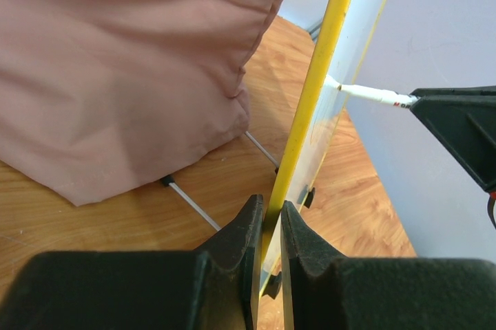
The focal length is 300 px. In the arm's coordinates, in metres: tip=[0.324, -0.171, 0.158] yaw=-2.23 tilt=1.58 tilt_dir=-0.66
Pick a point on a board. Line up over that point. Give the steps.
Board: at (313, 116)
Spot straight below the gripper: (140, 276)
Gap right in the picture ≈ -0.025 m (as if seen from straight overhead; perspective puts the point's pixel right of the landing spot)
Gap up in the picture ≈ 0.006 m
Picture right, in the arm's axes = (cos(yaw), sin(yaw)) = (cos(-2.23), sin(-2.23)) = (-0.612, -0.790)
Picture up, in the arm's axes = (-sin(yaw), cos(yaw)) = (0.790, -0.612)
Move = gap right * picture right + gap up * picture up = -0.025 * (-0.612, -0.790) + 0.006 * (0.790, -0.612) = (0.020, 0.016) m
New position = tip + move = (0.324, -0.171) + (0.020, 0.016) = (0.344, -0.155) m
Length of the move = sqrt(0.020^2 + 0.016^2) = 0.026 m
Lined up before moving (within 0.02 m)? 0.026 >= 0.02, so no
